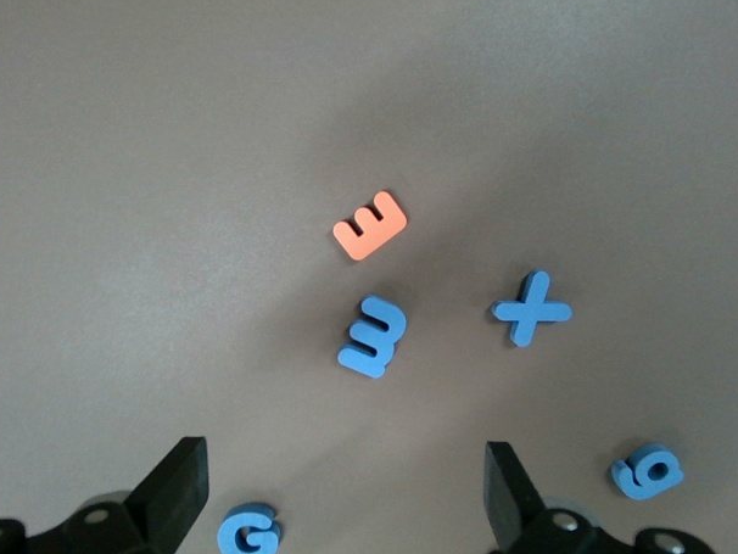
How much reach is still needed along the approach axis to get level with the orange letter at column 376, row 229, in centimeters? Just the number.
6
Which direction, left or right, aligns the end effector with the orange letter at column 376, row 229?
right
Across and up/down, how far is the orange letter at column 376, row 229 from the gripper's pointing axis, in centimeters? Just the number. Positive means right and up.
(1, 8)
